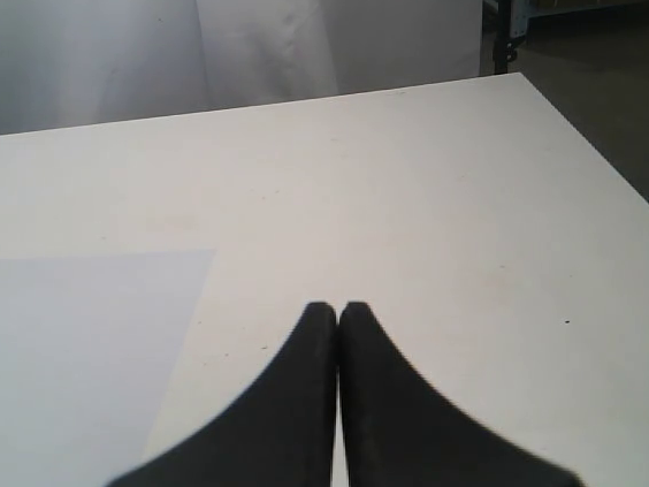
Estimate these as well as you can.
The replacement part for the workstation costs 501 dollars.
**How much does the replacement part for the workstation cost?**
501 dollars

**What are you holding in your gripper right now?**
I don't see anything held in my gripper.

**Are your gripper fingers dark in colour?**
Yes, they are dark.

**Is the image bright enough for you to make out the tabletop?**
Yes, the pale tabletop is brightly lit and easy to make out.

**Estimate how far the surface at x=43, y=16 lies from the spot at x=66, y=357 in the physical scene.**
588 mm

